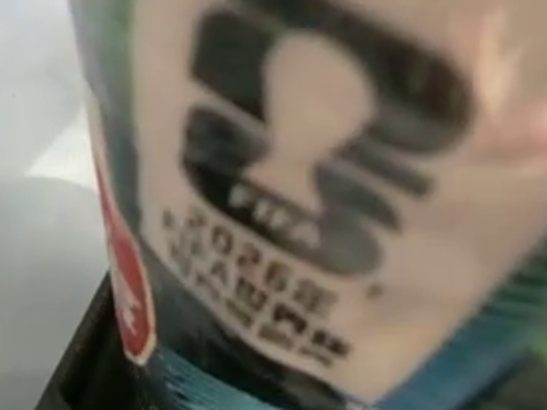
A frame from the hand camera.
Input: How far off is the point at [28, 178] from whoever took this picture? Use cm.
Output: Its depth is about 21.8 centimeters.
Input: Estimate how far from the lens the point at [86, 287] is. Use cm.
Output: I'd say 20.1 centimeters.
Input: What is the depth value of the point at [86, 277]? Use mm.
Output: Around 203 millimeters.
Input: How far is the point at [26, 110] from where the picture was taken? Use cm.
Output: It's about 23.2 centimeters away.
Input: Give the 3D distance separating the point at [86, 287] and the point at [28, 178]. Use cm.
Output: I get 4.6 centimeters.
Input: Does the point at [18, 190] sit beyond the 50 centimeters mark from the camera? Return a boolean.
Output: False
